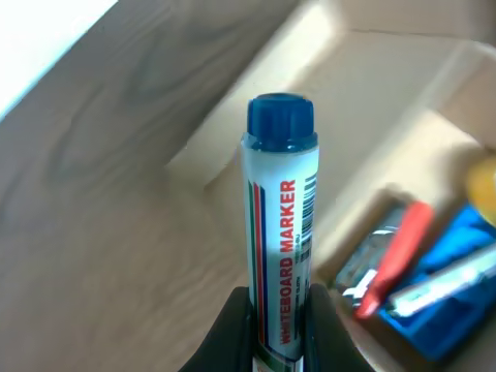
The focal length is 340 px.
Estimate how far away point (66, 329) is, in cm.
32.2
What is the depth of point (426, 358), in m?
0.25
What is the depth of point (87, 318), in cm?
32.0
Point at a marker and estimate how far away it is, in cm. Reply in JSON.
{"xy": [280, 138], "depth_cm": 6.1}
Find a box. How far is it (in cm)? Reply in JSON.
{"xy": [427, 98], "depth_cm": 20.1}
